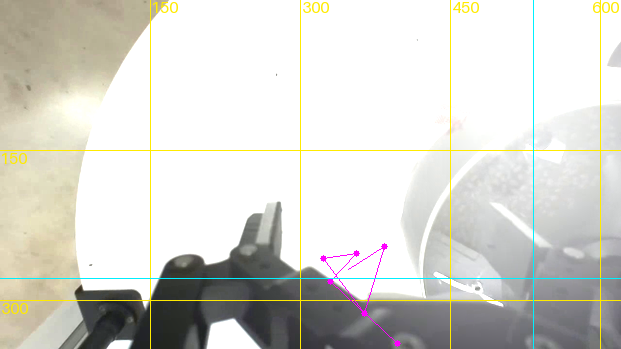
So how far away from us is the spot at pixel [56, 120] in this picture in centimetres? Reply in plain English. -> Depth: 129.5 cm.
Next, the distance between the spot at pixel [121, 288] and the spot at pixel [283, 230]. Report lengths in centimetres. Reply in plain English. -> Looks like 23.2 cm.
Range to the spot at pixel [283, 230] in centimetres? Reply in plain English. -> Estimated at 42.1 cm.
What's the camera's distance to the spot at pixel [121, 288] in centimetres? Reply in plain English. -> It's about 46.2 cm away.
